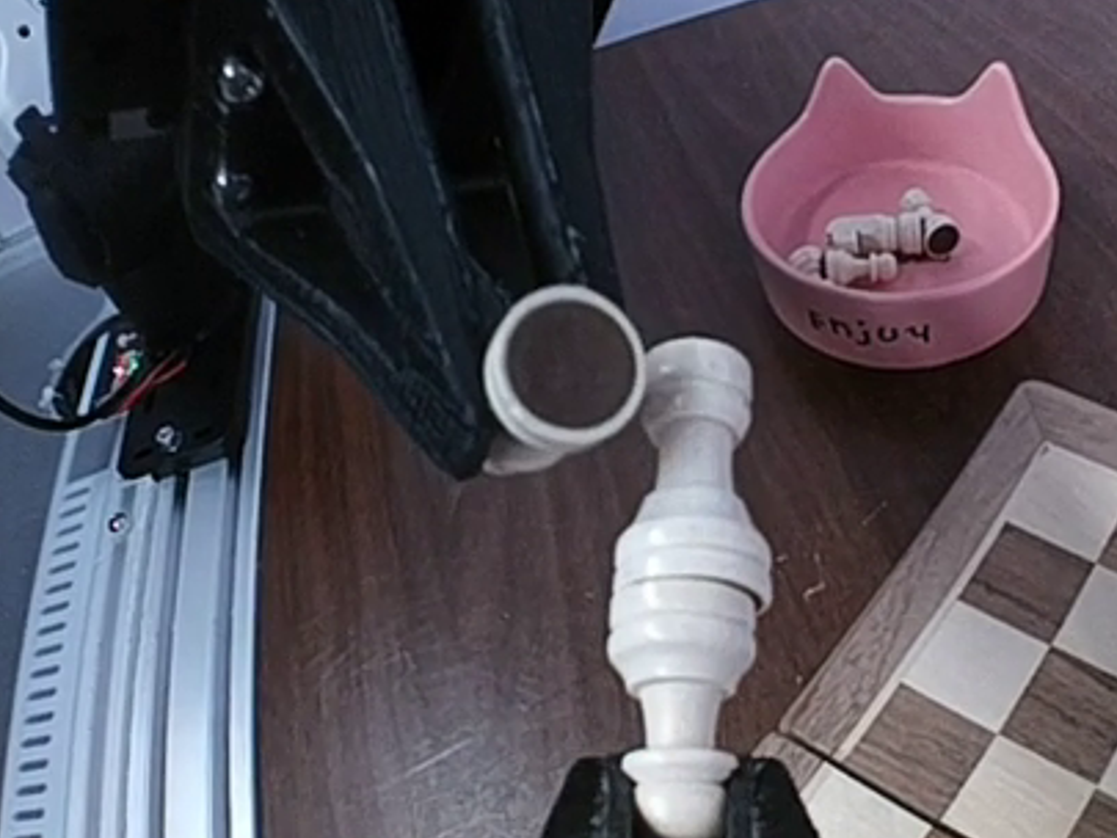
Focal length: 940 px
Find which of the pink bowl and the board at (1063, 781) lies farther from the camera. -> the pink bowl
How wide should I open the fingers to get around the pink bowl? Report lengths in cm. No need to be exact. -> 12 centimeters
